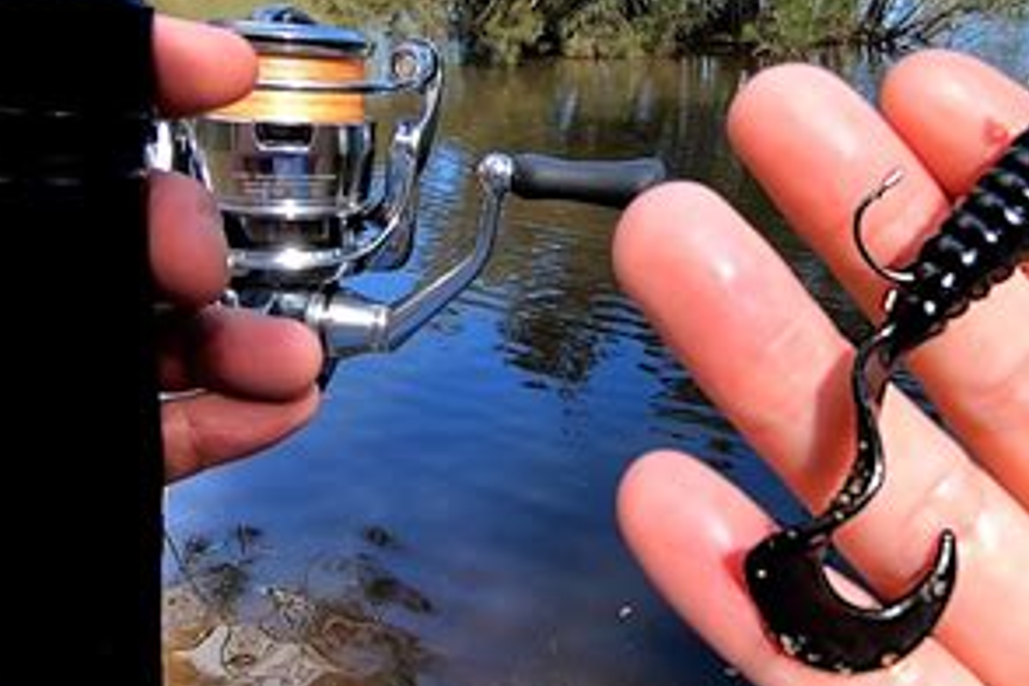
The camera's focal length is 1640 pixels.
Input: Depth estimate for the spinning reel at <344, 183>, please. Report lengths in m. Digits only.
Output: 0.374
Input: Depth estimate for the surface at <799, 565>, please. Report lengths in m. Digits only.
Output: 0.252
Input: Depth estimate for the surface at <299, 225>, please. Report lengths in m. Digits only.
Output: 0.367
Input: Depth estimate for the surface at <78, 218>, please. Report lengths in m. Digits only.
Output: 0.211
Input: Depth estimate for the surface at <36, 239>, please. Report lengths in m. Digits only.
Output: 0.210
